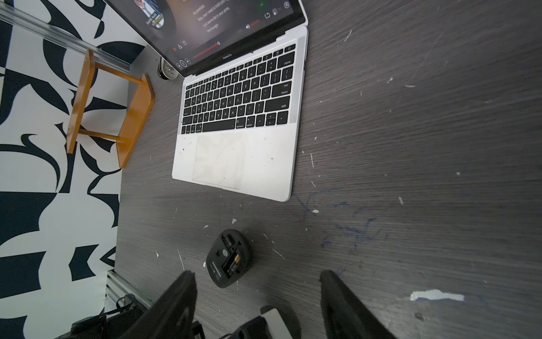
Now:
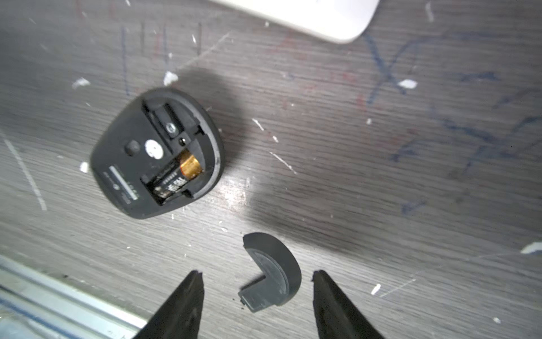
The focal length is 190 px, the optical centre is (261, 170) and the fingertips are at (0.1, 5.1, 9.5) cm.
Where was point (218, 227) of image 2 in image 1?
[256, 293]
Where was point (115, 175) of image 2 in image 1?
[214, 265]
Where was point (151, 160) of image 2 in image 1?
[224, 257]
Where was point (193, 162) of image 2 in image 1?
[238, 257]
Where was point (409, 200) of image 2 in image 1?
[337, 269]
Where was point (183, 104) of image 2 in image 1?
[233, 233]
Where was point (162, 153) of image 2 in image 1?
[227, 254]
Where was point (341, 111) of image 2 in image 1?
[294, 226]
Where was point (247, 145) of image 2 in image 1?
[263, 246]
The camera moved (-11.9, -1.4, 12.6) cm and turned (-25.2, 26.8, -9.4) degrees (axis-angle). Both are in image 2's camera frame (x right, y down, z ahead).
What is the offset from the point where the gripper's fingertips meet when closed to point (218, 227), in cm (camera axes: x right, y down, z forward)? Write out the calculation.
In image 1: (256, 293)
Lens distortion: small
Without the rotation = (256, 293) rotated by (25.2, -26.8, 9.4) degrees = (153, 194)
Disparity in x = 153 - 218 = -65 px
Pixels from centre = 153 - 261 = -108 px
Depth = (focal length * move right - pixels from centre * move ahead) / disparity = (190 * (-11.9) - (-108) * 12.6) / (-65) = (-2261 - (-1360.8)) / (-65) = -900.2 / (-65) = 13.8 cm
Right of the camera ~ -3.1 cm
Down from the camera ~ 3.8 cm
Offset = (right, down, depth) - fingertips = (-3.1, 3.8, 13.8) - (0.1, 5.1, 9.5) = (-3.2, -1.3, 4.3) cm
If I closed now, would that point be between the fingertips? no
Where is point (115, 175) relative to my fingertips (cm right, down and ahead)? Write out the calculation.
In image 1: (214, 265)
Lens distortion: small, but non-square pixels can throw off triangulation
Estimated depth ~ 11.4 cm
Right of the camera = (x - centre x) * depth / focal length = (115 - 261) * 11.4 / 190 = -8.8 cm
Down from the camera = (y - centre y) * depth / focal length = (175 - 170) * 11.4 / 190 = 0.3 cm
Offset = (right, down, depth) - fingertips = (-8.8, 0.3, 11.4) - (0.1, 5.1, 9.5) = (-8.9, -4.8, 1.9) cm
If I closed now, would that point be between the fingertips? no
